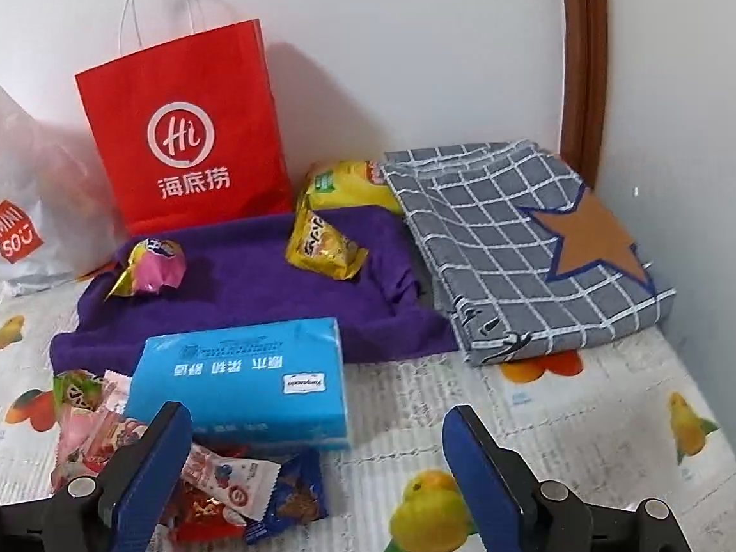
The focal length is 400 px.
In a top-to-bottom list of what's in the photo, would the blue pack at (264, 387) be placed after the yellow packet at (317, 246)? -> Yes.
Would the blue pack take up less of the picture if it were relocated to the yellow packet at (317, 246)'s position? -> Yes.
